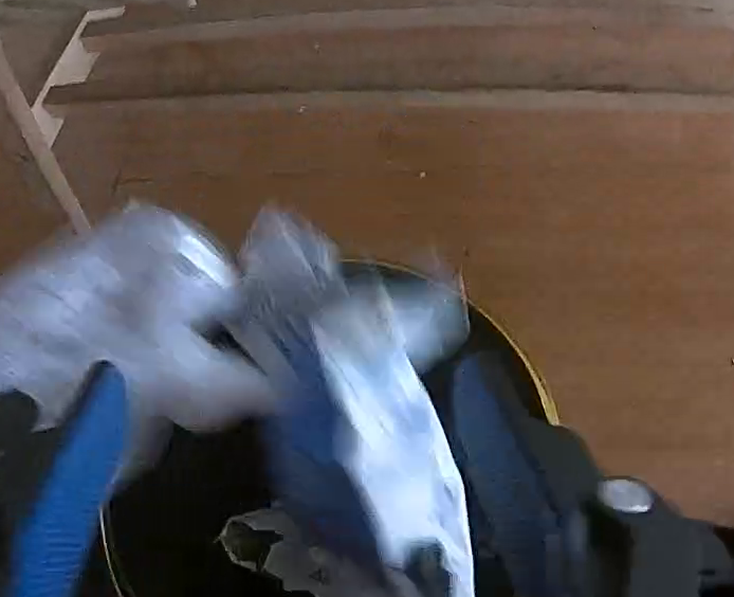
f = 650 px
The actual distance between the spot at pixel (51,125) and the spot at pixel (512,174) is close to 46.3 cm.
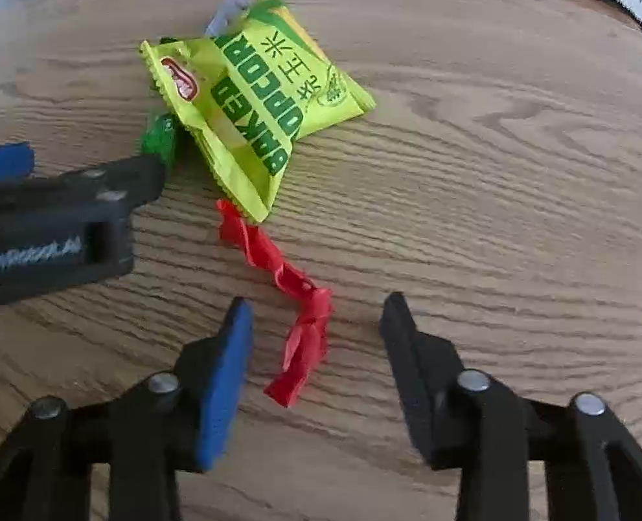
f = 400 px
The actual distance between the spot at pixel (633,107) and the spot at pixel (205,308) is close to 27.3 cm.
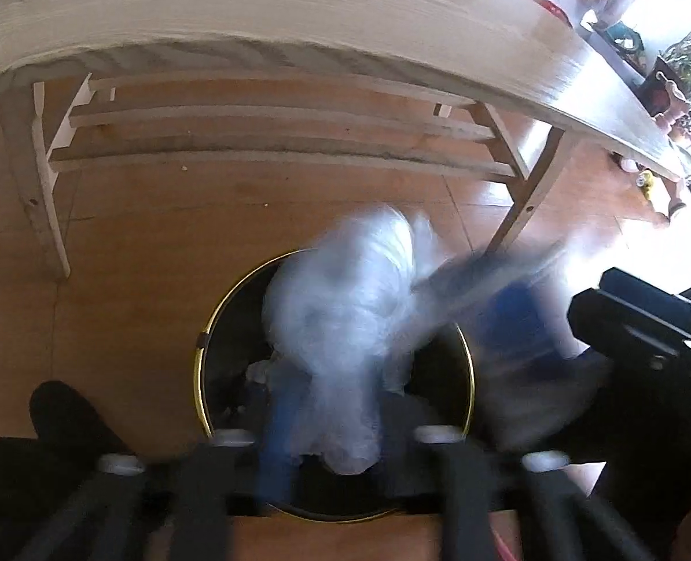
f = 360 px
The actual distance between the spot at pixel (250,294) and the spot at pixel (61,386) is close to 35.9 cm.
